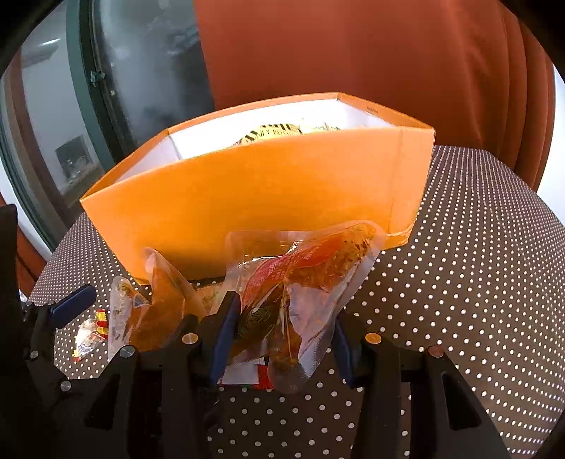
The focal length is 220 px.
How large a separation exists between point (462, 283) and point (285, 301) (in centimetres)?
17.2

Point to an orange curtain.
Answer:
(353, 53)

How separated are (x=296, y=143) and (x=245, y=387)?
0.162 meters

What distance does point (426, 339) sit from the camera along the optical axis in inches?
4.91

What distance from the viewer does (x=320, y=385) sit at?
0.393 ft

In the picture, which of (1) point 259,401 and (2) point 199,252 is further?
(2) point 199,252

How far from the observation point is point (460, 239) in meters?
0.184

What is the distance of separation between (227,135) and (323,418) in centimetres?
38.1

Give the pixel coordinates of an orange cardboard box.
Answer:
(247, 191)

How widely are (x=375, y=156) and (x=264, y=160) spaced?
7.3 centimetres

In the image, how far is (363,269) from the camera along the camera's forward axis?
0.109m

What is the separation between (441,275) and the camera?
16.0 centimetres

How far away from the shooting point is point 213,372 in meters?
0.062

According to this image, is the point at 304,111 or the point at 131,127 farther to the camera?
the point at 131,127

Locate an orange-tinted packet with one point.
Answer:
(166, 286)

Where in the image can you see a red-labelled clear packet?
(304,279)

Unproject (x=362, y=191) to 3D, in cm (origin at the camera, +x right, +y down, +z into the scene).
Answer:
(5.8, -3.6, 14.6)

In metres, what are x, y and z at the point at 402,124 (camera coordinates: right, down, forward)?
(0.107, -0.104, 0.152)

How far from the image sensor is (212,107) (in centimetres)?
49.5

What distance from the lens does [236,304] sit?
103 millimetres

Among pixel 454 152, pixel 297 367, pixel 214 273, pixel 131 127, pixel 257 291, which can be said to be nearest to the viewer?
pixel 297 367
